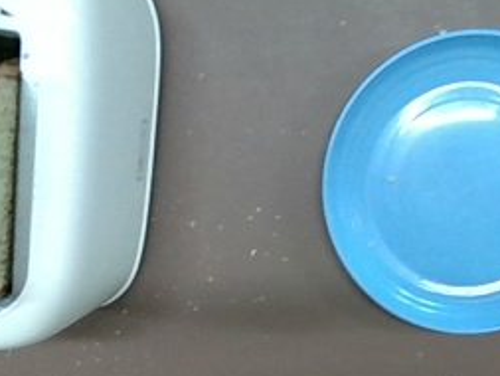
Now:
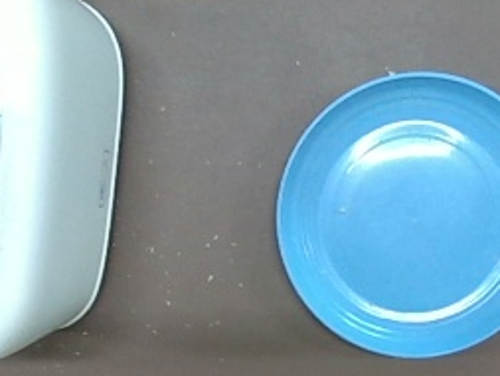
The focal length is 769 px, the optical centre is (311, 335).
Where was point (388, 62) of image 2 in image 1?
[438, 20]
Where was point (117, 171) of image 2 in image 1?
[155, 142]
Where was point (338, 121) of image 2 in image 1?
[387, 85]
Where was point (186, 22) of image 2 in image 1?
out of view
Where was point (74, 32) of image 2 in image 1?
out of view
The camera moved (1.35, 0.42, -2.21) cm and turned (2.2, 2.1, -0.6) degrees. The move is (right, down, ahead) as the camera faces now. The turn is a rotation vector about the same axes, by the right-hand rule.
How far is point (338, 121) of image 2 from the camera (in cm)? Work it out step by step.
In image 1: (387, 85)
Lens distortion: small
With the camera's turn undone = (387, 85) rotated by (-2.2, -2.1, 0.6) degrees = (360, 119)
Disparity in x = 360 − 338 = 22 px
Pixels from centre = 360 − 311 = 49 px
Depth = (focal length × move right − pixels from centre × move ahead) ÷ disparity = (769 × 1.35 − 49 × (-2.21)) ÷ 22 = (1038.15 − (-108.29)) ÷ 22 = 1146.44 ÷ 22 = 52.1 cm
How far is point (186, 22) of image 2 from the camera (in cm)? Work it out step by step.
In image 1: out of view, so can't triangulate
Estimated depth ≈ 52.9 cm
